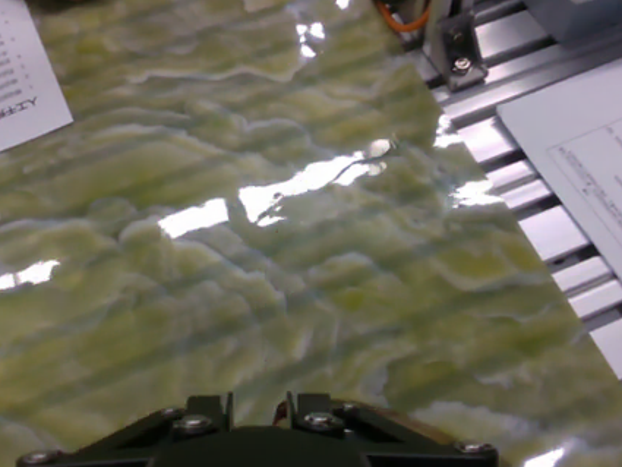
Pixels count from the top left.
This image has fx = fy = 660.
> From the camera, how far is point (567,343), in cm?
roughly 39.5cm
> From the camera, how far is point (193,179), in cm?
roughly 45.2cm
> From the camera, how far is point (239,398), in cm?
roughly 38.2cm
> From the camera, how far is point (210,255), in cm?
roughly 42.4cm
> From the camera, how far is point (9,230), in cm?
roughly 43.5cm
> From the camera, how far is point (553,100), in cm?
roughly 47.8cm
